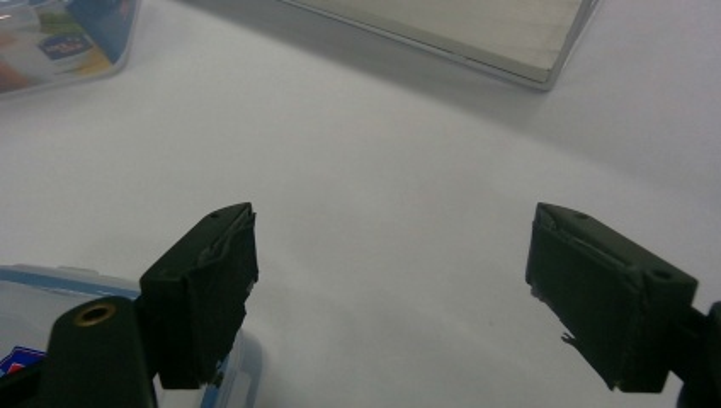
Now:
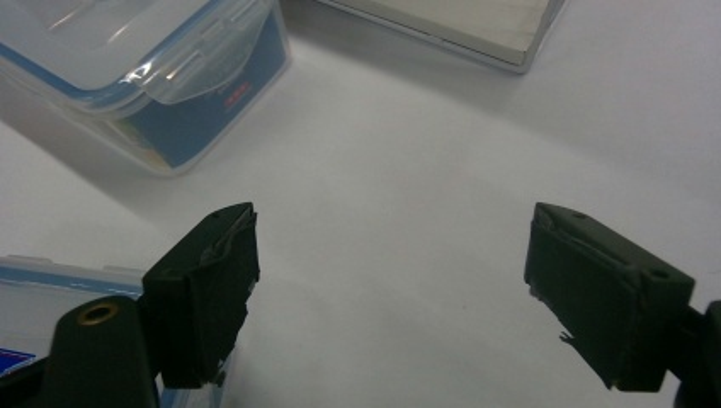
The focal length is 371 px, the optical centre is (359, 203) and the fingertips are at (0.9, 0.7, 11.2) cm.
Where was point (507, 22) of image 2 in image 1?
[531, 41]
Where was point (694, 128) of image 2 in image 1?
out of view
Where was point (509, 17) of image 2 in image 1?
[533, 35]
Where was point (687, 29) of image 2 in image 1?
[718, 44]
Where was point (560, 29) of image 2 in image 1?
[585, 47]
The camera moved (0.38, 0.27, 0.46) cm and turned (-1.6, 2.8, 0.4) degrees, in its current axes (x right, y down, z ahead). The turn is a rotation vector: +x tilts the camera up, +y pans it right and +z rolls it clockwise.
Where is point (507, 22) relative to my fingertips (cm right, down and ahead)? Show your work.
In image 1: (531, 41)
Lens distortion: small
Without the rotation = (531, 41) rotated by (1.6, -2.8, -0.4) degrees = (510, 31)
Disparity in y = 31 - 22 = 9 px, too small to triangulate
Depth by eye: about 22.3 cm
Right of the camera: about 9.0 cm
Down from the camera: about -11.0 cm
Offset = (right, down, depth) - fingertips = (9.0, -11.0, 22.3) - (0.9, 0.7, 11.2) = (8.1, -11.7, 11.1) cm
Between the fingers? no
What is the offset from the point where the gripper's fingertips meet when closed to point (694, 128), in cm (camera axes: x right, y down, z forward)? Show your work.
In image 1: out of view, so can't triangulate
Depth by eye: about 19.6 cm
Right of the camera: about 17.9 cm
Down from the camera: about -4.0 cm
Offset = (right, down, depth) - fingertips = (17.9, -4.0, 19.6) - (0.9, 0.7, 11.2) = (17.0, -4.7, 8.4) cm
Between the fingers? no
